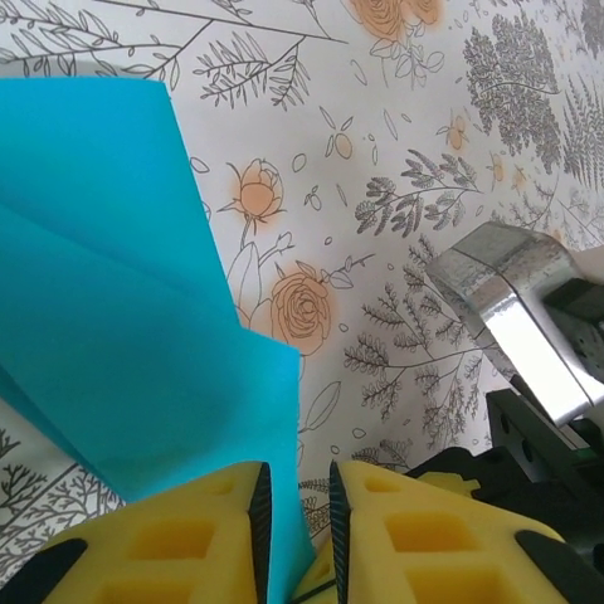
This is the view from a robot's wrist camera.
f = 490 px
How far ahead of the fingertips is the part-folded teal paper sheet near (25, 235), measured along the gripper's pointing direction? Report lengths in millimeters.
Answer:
20 mm
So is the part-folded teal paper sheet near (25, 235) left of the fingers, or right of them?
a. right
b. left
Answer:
b.
